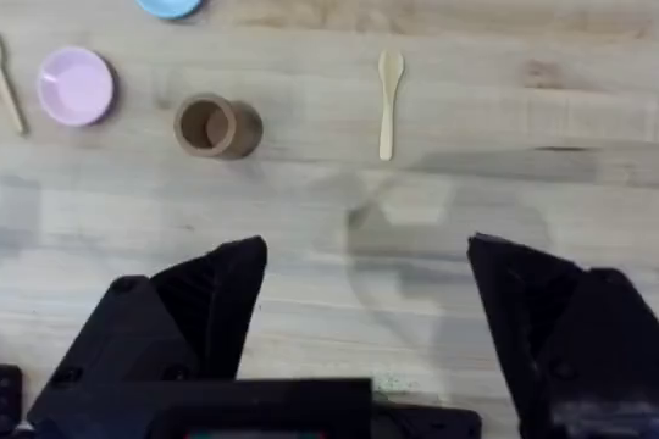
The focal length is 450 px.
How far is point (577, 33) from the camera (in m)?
0.43
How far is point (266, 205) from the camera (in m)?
0.46
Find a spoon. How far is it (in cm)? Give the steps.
Pixel: (389, 103)
Endpoints: (391, 50), (391, 160)
Span in the image = 160 - 50 = 110 px
Actual span: about 10.9 cm
Distance from the camera = focal length * actual span / span in the image = 450 * 10.9 / 110 = 44.6 cm
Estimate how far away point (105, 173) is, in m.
0.47
